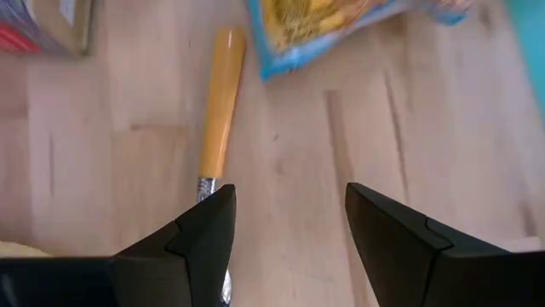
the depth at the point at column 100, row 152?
162 millimetres
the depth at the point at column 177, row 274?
55 millimetres
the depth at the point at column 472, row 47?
194 millimetres
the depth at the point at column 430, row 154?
182 millimetres
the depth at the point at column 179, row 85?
171 millimetres
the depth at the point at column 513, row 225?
182 millimetres
